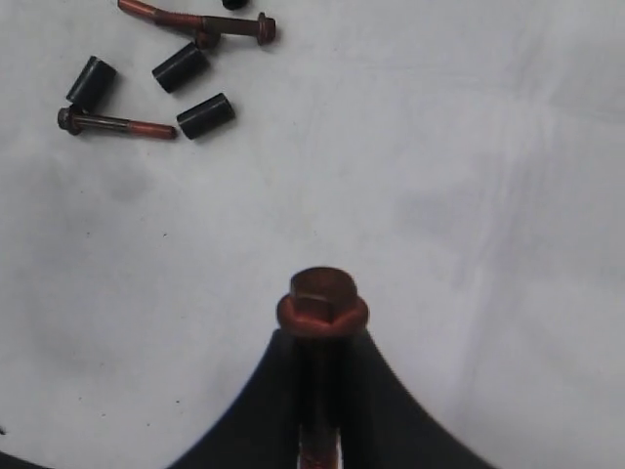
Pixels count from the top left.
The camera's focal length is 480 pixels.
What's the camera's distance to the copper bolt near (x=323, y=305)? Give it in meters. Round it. Roughly 0.09m from the viewpoint.
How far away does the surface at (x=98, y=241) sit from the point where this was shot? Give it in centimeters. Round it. Somewhere near 32cm.
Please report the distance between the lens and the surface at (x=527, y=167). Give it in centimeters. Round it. Close to 31cm.
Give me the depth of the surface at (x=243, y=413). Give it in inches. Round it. Roughly 3in.
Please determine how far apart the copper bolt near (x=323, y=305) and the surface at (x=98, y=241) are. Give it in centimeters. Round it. Looks like 27cm.
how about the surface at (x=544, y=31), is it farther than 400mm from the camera no
